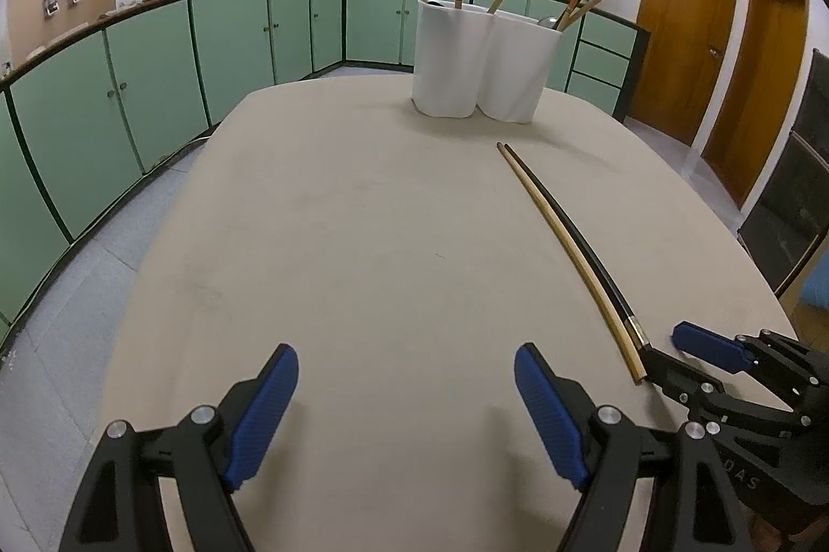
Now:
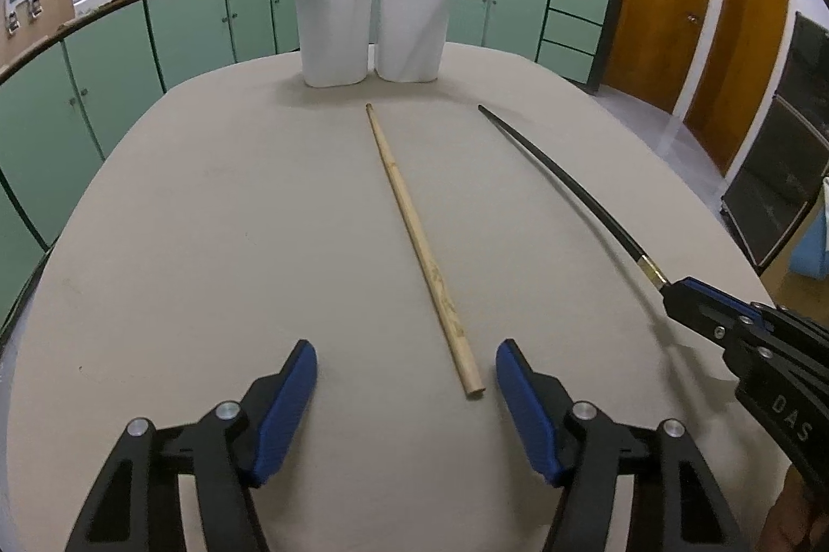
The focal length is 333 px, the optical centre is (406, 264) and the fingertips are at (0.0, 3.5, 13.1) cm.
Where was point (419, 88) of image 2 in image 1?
[521, 129]
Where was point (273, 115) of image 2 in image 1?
[407, 140]
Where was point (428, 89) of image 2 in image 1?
[529, 131]
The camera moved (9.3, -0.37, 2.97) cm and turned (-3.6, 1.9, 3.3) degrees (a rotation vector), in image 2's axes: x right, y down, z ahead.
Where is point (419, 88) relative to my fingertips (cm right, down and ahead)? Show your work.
Match in image 1: (521, 129)
Lens distortion: too large to triangulate
Depth ≈ 27.8 cm
Right of the camera ≈ 1.2 cm
Down from the camera ≈ -16.3 cm
Offset = (right, down, depth) - fingertips = (1.2, -16.3, 27.8) - (0.0, 3.5, 13.1) = (1.2, -19.8, 14.7) cm
Would closing now pinch that exact spot? no
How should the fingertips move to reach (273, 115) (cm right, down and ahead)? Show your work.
Match in image 1: (407, 140)
Lens distortion: too large to triangulate
Depth ≈ 23.9 cm
Right of the camera ≈ -10.9 cm
Down from the camera ≈ -12.3 cm
Offset = (right, down, depth) - fingertips = (-10.9, -12.3, 23.9) - (0.0, 3.5, 13.1) = (-10.9, -15.8, 10.8) cm
Would closing now pinch that exact spot? no
